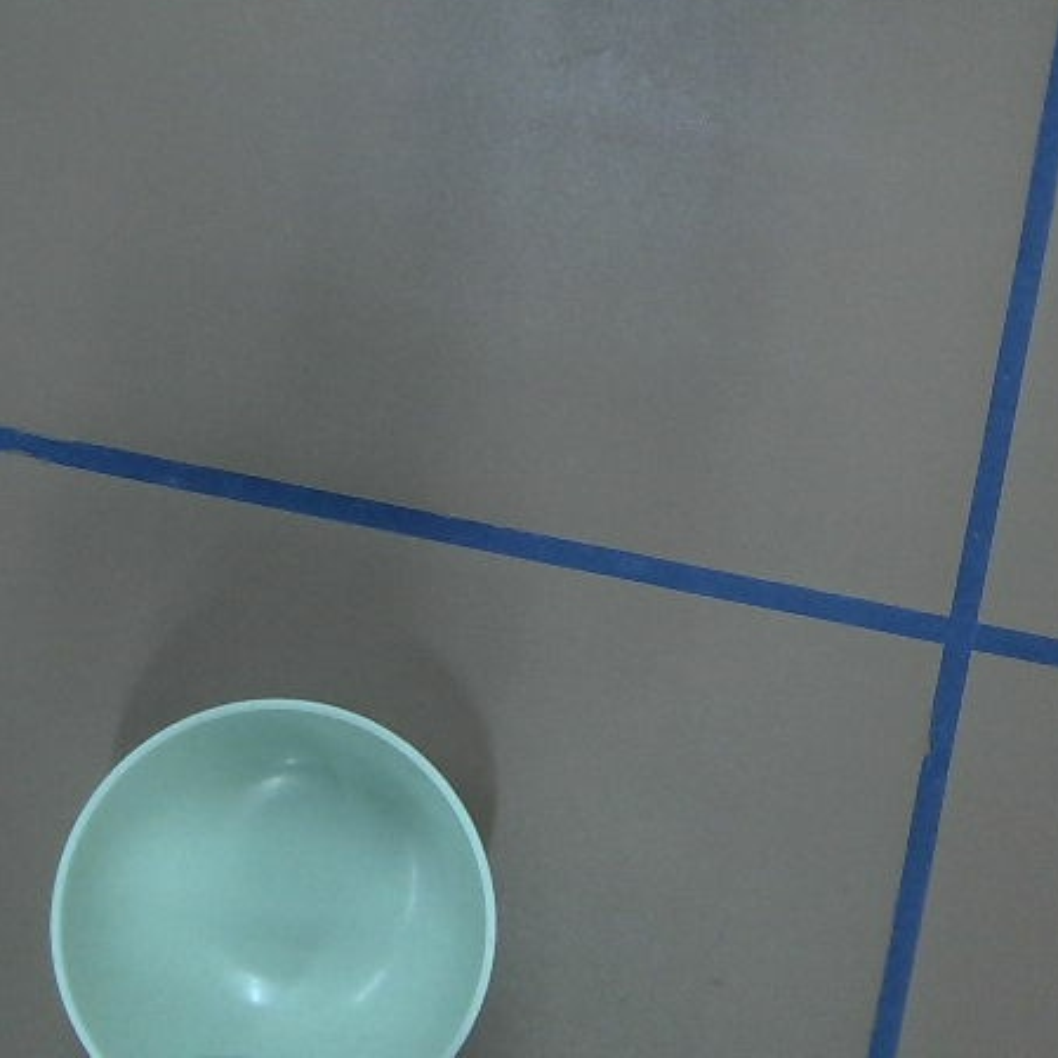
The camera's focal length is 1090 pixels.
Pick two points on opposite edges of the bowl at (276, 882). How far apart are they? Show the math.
Physical size ≈ 13.3 cm
Edges: (57, 878), (491, 878)
Apparent size = 491 - 57 = 434 px
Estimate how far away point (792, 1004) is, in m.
0.384
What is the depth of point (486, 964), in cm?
33.3
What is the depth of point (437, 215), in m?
0.397
